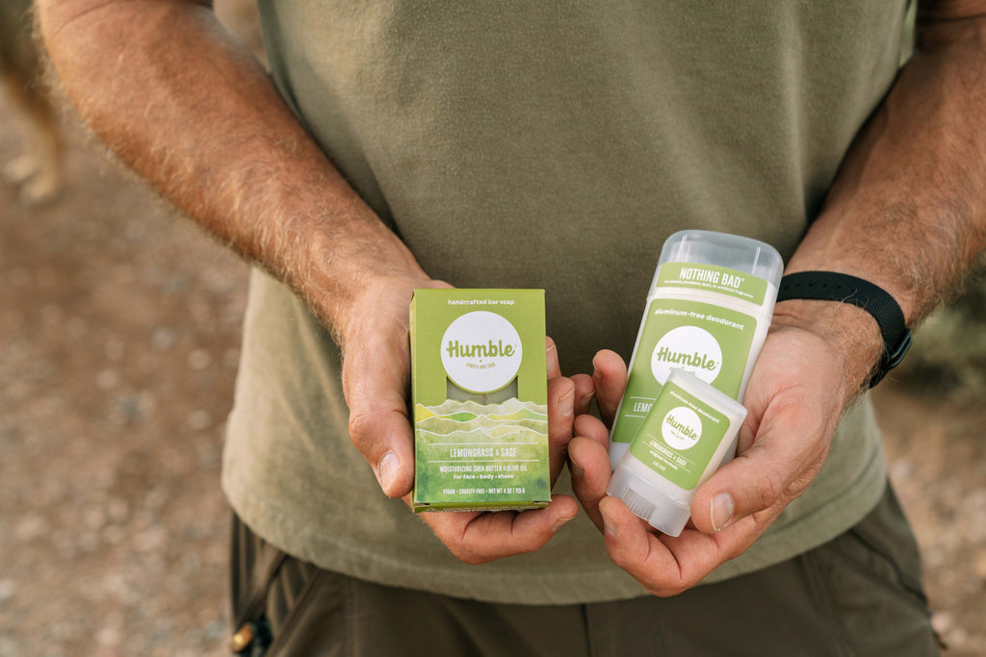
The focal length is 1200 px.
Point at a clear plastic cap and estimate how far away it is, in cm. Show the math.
Position in the image: (724, 253)
Endpoints: (664, 242), (783, 263)
Apparent span = sqrt((783 - 664)^2 + (263 - 242)^2) = 121 px
Actual span ≈ 5.6 cm
Depth = focal length * actual span / apparent span = 1200 * 5.6 / 121 = 55.5 cm
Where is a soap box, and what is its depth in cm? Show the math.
Position in the image: (480, 400)
Endpoints: (478, 290), (481, 508)
Apparent span = sqrt((481 - 478)^2 + (508 - 290)^2) = 218 px
Actual span ≈ 9.5 cm
Depth = focal length * actual span / apparent span = 1200 * 9.5 / 218 = 52.3 cm
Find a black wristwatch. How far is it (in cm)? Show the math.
Position in the image: (861, 299)
Endpoints: (797, 272), (910, 346)
Apparent span = sqrt((910 - 797)^2 + (346 - 272)^2) = 135 px
Actual span ≈ 6.5 cm
Depth = focal length * actual span / apparent span = 1200 * 6.5 / 135 = 57.8 cm
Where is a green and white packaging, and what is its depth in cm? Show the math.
Position in the image: (700, 321)
Endpoints: (609, 461), (751, 240)
Apparent span = sqrt((751 - 609)^2 + (461 - 240)^2) = 263 px
Actual span ≈ 11.9 cm
Depth = focal length * actual span / apparent span = 1200 * 11.9 / 263 = 54.3 cm
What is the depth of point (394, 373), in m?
0.514
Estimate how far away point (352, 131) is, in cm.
60.3
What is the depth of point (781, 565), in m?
0.626
